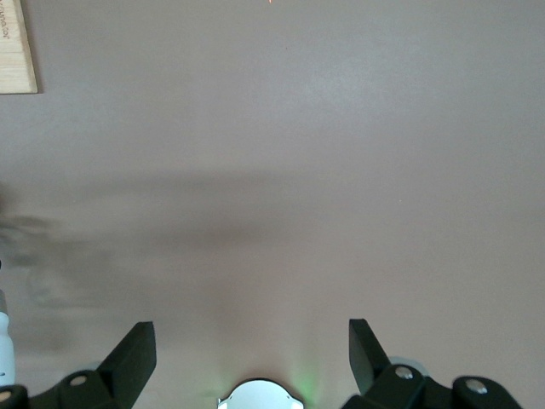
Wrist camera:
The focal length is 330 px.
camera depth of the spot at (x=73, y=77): 577 millimeters
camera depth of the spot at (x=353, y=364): 139 millimeters
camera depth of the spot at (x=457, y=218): 615 millimeters
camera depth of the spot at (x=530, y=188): 597 millimeters
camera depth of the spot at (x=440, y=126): 576 millimeters
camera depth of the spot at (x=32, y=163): 616 millimeters
